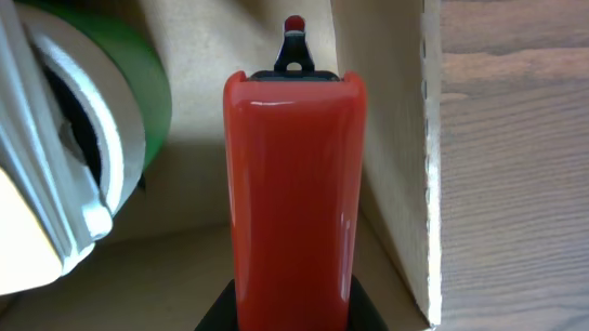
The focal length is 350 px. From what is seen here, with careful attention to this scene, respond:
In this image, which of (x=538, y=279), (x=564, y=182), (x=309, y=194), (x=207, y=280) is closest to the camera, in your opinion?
(x=309, y=194)

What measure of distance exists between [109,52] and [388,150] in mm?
103

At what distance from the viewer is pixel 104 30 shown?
0.439 ft

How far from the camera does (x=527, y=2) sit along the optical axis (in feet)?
0.587

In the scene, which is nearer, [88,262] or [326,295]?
[326,295]

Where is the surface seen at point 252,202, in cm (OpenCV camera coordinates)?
(-0.7, 0.7, 6.1)

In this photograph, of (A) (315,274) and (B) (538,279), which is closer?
(A) (315,274)

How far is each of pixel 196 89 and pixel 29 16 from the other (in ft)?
0.277

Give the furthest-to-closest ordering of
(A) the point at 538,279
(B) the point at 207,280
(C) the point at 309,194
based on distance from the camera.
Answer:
(A) the point at 538,279 > (B) the point at 207,280 > (C) the point at 309,194

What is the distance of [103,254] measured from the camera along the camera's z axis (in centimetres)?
19.5

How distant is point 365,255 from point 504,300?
161mm

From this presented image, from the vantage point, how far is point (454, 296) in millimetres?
243

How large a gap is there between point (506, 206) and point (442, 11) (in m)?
0.126

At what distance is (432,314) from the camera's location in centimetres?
11.6

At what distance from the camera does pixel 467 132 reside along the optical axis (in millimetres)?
201

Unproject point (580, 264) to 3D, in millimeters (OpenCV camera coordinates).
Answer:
(198, 69, 244)

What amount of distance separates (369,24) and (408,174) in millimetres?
52

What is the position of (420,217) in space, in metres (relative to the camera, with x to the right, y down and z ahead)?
(0.037, 0.016, 0.105)

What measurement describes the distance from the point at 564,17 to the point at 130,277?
10.19 inches

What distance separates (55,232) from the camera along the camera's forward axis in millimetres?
90

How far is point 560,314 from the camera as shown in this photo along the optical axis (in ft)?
0.851

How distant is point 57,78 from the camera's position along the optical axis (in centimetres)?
10.0

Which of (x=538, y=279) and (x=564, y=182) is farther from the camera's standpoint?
(x=538, y=279)
